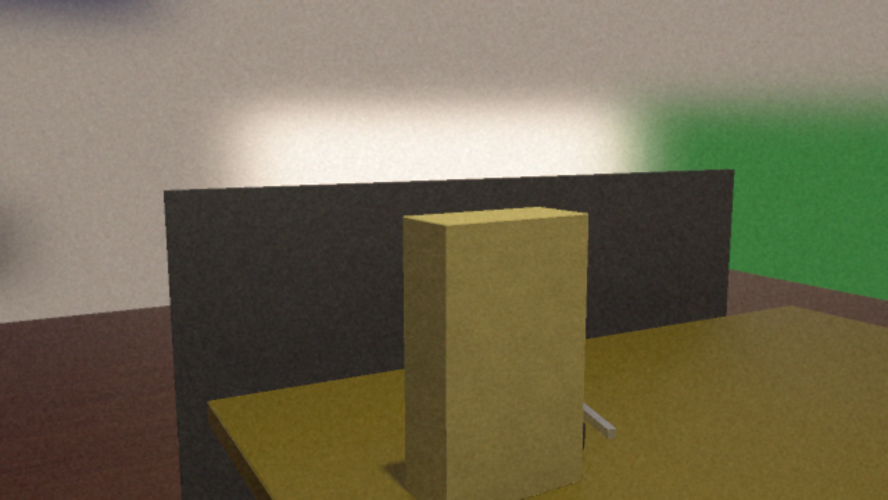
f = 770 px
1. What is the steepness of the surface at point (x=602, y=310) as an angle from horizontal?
90°
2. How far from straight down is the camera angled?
81°
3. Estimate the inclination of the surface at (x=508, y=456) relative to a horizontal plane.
90°
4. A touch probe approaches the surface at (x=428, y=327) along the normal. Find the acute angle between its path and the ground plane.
0°
